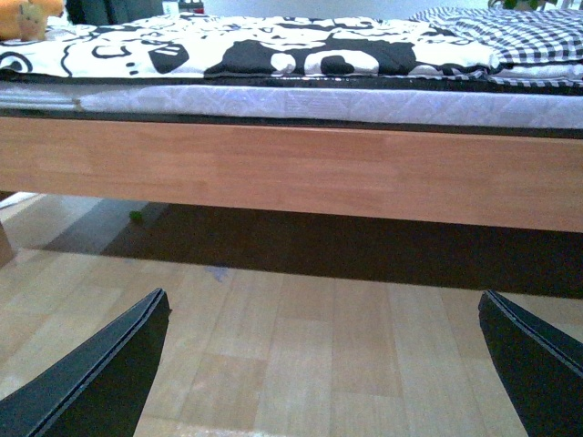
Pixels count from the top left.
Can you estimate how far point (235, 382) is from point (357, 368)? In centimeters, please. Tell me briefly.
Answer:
A straight line from point (357, 368) to point (235, 382) would be 23.2 cm long.
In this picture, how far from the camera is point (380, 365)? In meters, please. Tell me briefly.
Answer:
Looking through the camera, point (380, 365) is about 0.698 m away.
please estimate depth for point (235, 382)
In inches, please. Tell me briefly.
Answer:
The estimated depth of point (235, 382) from the camera is 26.1 in.
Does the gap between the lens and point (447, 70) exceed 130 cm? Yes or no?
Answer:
no
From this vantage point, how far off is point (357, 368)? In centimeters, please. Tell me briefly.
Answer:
In camera coordinates, point (357, 368) has a depth of 69.3 cm.
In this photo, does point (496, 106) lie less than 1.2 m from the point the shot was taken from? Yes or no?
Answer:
yes
